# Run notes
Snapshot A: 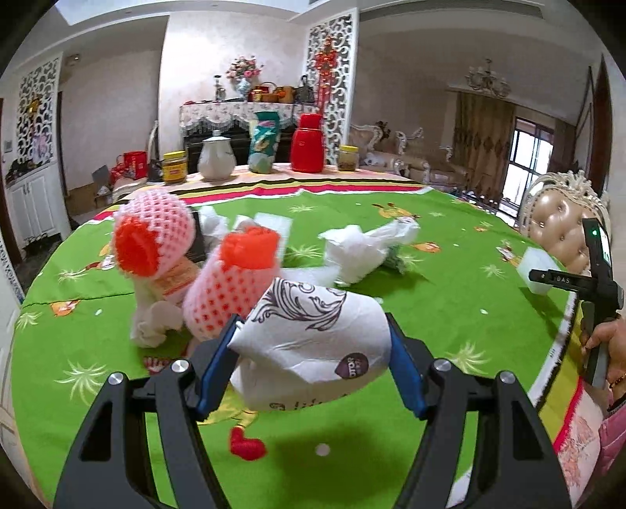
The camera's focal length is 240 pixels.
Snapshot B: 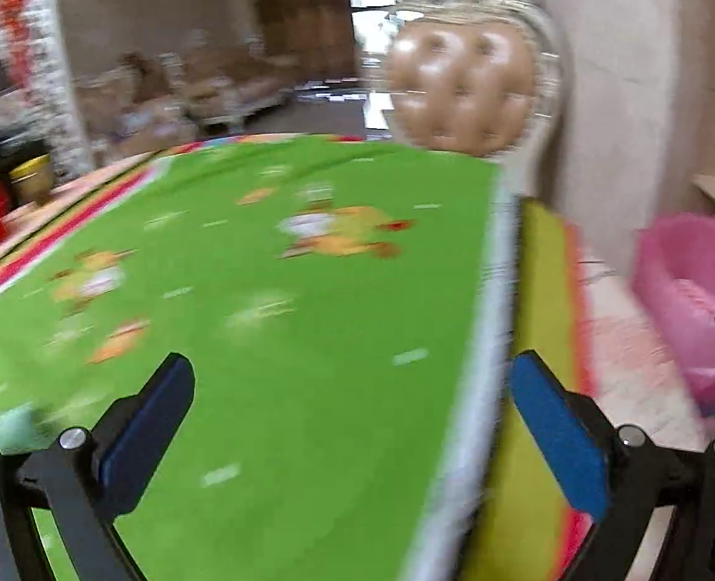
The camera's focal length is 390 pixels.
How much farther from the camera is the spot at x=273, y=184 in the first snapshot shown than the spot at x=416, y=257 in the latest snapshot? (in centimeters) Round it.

33 centimetres

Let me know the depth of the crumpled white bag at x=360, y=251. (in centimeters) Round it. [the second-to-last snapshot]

around 29 centimetres

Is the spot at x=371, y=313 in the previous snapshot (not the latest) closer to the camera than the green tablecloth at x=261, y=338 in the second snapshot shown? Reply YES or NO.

YES

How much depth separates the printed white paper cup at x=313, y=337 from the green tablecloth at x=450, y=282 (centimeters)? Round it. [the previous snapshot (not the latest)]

around 22 centimetres

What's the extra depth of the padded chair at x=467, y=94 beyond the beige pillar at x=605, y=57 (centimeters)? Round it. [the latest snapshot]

around 33 centimetres

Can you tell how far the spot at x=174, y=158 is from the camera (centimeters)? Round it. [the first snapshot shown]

around 65 centimetres

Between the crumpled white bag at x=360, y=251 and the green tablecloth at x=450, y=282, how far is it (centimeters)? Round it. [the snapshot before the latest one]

around 15 centimetres

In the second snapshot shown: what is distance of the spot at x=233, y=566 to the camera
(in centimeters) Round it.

around 16 centimetres

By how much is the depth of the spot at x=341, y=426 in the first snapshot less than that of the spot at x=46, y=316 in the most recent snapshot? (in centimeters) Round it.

19 centimetres

